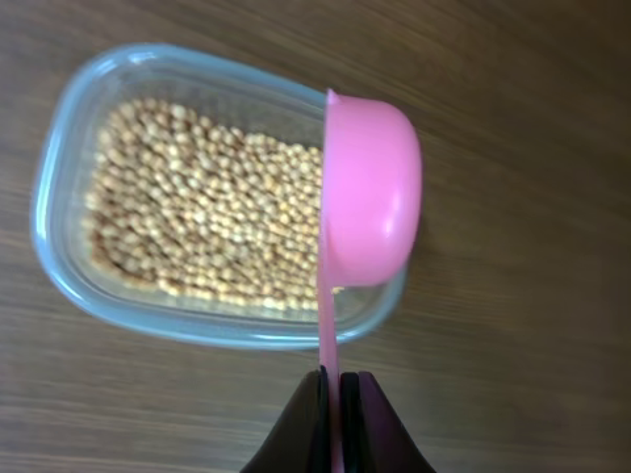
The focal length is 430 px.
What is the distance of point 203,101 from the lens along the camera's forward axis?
0.662 feet

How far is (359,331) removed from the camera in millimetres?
204

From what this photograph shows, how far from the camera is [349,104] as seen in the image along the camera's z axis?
140 mm

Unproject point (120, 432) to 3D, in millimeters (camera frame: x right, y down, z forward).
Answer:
(-101, 103, 227)

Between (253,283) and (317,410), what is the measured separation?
157mm

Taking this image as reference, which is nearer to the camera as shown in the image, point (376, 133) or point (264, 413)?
point (376, 133)

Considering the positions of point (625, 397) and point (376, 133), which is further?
point (625, 397)

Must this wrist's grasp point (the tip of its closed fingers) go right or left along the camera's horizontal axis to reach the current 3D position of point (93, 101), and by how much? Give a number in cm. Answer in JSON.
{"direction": "left", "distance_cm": 9.0}

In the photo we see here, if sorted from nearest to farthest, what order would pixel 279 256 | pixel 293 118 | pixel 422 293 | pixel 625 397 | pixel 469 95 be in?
pixel 293 118
pixel 279 256
pixel 422 293
pixel 469 95
pixel 625 397

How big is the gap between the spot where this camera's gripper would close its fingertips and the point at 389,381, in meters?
0.211

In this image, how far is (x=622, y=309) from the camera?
15.55 inches

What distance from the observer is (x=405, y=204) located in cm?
13.1

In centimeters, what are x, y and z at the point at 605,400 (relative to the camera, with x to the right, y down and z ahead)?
(26.8, 15.1, 37.6)

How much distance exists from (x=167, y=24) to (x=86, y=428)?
0.225 m

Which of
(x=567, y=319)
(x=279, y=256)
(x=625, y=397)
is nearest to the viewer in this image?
(x=279, y=256)

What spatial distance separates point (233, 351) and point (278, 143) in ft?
0.401

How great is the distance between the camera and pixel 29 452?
0.696 ft

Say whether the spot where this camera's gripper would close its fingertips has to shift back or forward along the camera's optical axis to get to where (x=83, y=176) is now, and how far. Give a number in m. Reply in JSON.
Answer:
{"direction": "forward", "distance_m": 0.078}

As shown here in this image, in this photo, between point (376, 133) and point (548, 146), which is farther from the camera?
point (548, 146)

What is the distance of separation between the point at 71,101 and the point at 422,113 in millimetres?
234

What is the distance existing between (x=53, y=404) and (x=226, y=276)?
0.344ft

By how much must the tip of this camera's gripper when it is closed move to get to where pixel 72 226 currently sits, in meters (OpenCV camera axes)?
(-0.096, -0.038, 0.070)

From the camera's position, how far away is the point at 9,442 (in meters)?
0.210

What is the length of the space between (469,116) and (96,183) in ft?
0.898

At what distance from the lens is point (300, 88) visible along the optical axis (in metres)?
0.199

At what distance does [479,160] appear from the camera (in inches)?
13.23

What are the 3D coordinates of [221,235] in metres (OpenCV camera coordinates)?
(-0.048, 0.000, 0.224)
